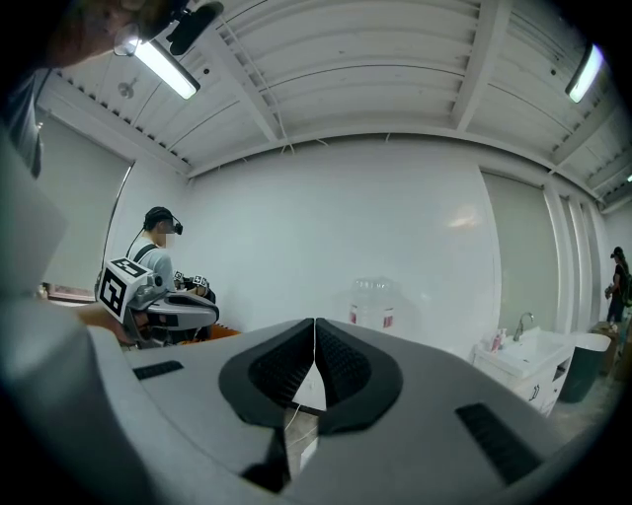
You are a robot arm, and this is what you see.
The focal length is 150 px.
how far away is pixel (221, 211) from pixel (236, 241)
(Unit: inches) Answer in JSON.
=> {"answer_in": 20.6}
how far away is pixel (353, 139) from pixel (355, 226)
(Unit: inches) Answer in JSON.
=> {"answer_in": 37.3}
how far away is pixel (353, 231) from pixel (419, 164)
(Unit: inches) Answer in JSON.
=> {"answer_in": 34.9}
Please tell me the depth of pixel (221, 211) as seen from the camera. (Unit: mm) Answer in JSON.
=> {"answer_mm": 1613}
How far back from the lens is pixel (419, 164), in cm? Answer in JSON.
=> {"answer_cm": 106.7}
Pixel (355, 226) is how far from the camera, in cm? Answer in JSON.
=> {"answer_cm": 113.1}
